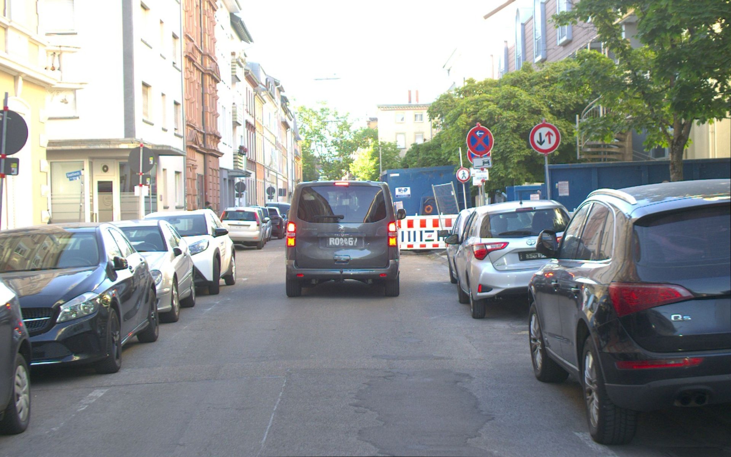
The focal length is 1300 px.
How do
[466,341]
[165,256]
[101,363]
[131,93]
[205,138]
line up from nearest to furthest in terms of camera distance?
[101,363], [466,341], [165,256], [131,93], [205,138]

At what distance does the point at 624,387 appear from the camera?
789 centimetres

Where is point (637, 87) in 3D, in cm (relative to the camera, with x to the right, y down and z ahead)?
(506, -249, 2400)

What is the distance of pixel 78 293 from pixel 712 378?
626cm

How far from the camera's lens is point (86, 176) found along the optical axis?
132 feet

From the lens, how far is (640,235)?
8227mm

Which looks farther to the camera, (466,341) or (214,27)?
(214,27)

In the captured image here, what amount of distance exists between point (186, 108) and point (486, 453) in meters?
44.5

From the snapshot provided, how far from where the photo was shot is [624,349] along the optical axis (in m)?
7.90

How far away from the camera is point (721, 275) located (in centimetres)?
782

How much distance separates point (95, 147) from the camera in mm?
41241

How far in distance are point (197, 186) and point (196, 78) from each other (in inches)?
179

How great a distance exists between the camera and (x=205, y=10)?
59.2 meters

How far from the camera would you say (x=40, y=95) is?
88.7ft

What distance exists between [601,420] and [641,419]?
0.36 metres

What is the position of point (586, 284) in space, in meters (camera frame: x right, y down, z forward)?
(1.55, 0.42, 9.04)

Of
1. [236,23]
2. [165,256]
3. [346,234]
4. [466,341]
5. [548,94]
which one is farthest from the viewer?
[236,23]

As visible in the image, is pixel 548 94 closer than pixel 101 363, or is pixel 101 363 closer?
pixel 101 363

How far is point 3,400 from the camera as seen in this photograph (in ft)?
27.7

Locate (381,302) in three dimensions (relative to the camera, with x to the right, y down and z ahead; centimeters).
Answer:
(29, 120, 2005)

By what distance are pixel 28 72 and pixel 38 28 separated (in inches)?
45.8

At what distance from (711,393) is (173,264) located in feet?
35.9
